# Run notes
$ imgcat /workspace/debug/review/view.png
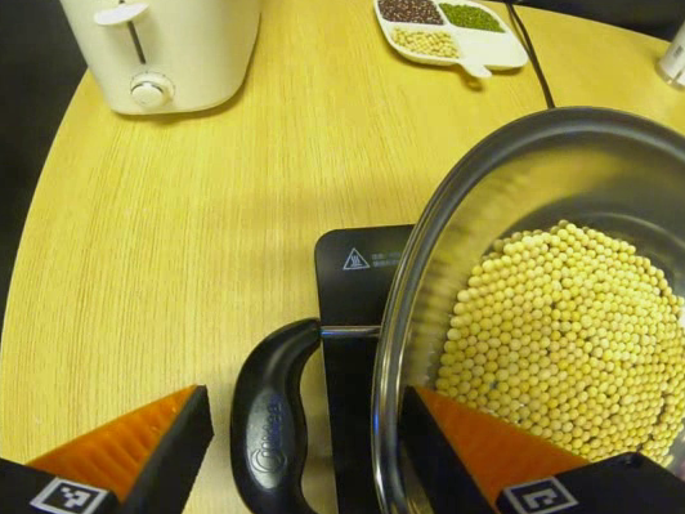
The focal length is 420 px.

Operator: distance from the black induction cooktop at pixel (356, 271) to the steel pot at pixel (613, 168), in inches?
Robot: Approx. 6.2 inches.
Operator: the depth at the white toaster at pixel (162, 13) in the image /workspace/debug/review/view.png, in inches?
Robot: Approx. 8.0 inches.
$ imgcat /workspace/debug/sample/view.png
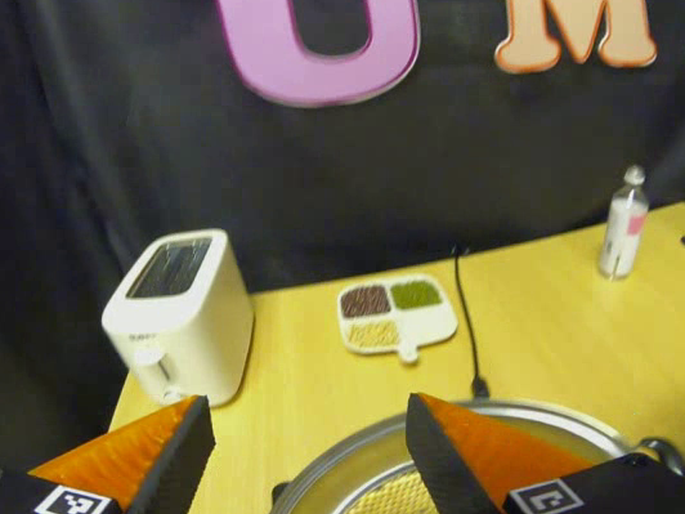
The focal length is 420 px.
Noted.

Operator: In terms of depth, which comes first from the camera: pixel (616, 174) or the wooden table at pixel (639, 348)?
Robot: The wooden table at pixel (639, 348).
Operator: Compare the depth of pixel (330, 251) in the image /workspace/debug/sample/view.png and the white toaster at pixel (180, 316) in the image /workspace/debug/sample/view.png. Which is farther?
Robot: Pixel (330, 251) in the image /workspace/debug/sample/view.png.
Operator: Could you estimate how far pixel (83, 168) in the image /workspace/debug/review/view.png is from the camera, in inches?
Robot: Approx. 11.4 inches.
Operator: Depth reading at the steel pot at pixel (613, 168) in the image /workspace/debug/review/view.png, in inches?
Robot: Approx. 7.2 inches.
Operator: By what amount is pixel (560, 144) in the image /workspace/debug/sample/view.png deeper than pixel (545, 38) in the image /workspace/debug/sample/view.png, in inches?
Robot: Approx. 4.4 inches.
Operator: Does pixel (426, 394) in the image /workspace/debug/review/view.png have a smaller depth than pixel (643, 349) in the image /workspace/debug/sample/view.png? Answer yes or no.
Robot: Yes.
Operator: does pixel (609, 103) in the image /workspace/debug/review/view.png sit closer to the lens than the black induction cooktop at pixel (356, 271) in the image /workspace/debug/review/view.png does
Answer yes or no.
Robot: No.
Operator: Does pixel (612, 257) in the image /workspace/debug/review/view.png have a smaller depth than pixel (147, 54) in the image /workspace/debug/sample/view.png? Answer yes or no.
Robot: Yes.
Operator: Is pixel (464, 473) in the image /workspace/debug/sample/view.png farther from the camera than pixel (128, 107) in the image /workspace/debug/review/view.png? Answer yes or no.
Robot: No.
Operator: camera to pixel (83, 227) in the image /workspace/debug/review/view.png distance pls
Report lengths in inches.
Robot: Approx. 10.6 inches.
